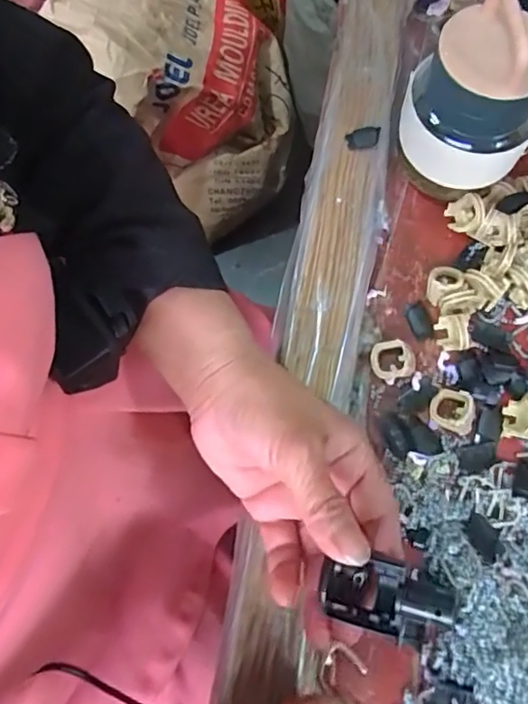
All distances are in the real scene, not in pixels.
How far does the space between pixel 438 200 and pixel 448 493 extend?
17.7 cm

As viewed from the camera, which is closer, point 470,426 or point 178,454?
point 470,426

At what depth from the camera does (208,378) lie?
0.865ft

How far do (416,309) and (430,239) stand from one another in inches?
1.90

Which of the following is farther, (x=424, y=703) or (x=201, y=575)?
(x=201, y=575)

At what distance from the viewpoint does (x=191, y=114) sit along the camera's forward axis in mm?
768

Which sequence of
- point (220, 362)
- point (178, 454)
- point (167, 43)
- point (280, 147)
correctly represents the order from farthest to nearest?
1. point (280, 147)
2. point (167, 43)
3. point (178, 454)
4. point (220, 362)

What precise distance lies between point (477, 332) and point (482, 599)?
5.46 inches

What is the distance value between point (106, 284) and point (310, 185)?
14.5 centimetres

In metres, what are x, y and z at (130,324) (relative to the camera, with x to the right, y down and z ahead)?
(-0.067, -0.018, 0.287)

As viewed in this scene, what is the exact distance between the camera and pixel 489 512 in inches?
11.65

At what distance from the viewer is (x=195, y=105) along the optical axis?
2.470 ft

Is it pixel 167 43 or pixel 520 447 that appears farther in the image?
pixel 167 43

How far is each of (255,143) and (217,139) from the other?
7.3cm

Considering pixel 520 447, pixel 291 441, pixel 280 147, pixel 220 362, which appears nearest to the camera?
pixel 291 441

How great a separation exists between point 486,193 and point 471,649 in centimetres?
24.9

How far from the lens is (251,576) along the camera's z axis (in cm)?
29.9

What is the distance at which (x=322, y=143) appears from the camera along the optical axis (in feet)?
1.110

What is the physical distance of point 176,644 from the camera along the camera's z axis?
1.316 feet

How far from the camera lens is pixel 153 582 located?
0.406 m

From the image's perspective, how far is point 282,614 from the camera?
289mm

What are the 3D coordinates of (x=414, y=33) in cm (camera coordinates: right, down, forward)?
(11.0, -23.5, 34.1)

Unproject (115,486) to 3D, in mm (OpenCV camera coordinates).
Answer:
(-79, 69, 330)
